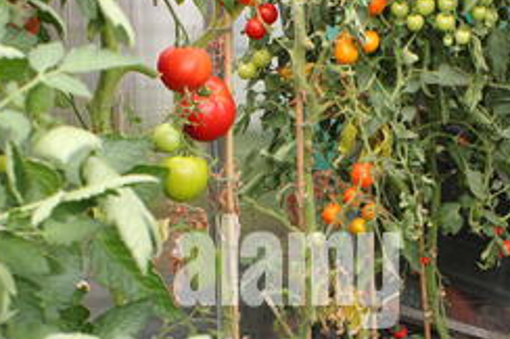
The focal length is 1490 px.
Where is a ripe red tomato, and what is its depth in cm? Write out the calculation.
Pixel: (212, 111)
Endpoints: (199, 139), (222, 80)
Size in pixels = √((222 − 199)² + (139 − 80)²) = 63 px
Physical size ≈ 8.2 cm
Depth = focal length × physical size ÷ size in pixels = 1490 × 8.2 ÷ 63 = 193.9 cm
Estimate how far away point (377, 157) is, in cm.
264.2
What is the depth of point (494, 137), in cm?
293.0
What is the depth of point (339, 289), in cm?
265.7
